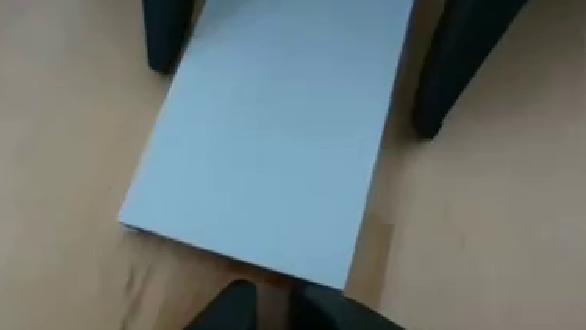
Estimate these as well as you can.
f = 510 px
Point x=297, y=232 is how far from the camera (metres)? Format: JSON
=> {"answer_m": 0.102}
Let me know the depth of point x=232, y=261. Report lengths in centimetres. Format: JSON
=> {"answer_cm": 11.5}
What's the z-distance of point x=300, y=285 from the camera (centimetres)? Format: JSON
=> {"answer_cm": 10.3}
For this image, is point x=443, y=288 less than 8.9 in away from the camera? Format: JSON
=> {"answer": true}
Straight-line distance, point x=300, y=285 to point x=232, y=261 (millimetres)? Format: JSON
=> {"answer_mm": 20}
